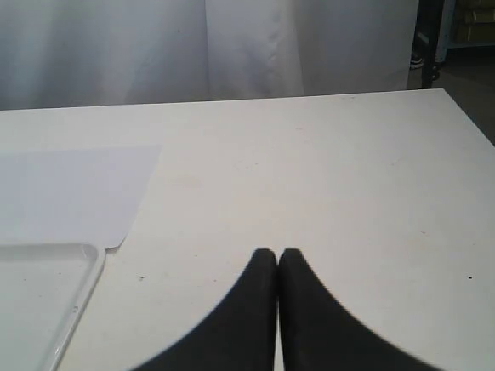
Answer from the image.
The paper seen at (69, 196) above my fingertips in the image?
yes
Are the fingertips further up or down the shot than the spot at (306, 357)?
up
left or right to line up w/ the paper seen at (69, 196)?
left
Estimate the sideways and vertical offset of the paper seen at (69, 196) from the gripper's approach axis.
left 22.4 cm, down 10.1 cm
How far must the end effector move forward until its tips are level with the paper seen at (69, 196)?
around 34.2 cm
